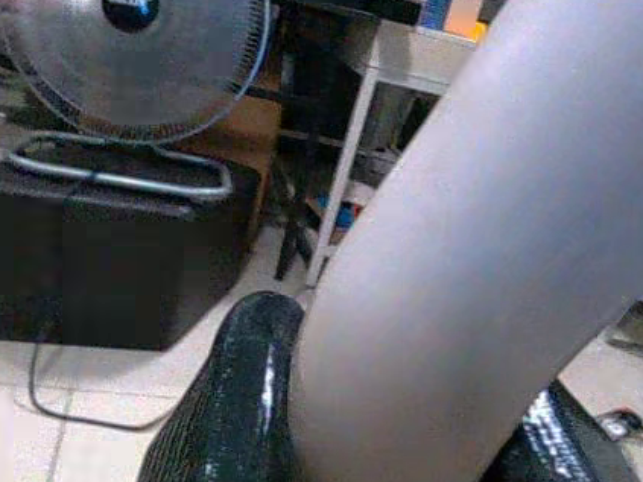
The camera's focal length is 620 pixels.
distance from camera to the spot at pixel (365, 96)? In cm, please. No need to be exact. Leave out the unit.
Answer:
130
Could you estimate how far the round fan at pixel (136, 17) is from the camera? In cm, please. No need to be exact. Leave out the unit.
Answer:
95
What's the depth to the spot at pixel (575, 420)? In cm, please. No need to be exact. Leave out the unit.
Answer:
6
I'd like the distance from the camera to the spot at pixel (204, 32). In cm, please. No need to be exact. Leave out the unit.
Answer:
98
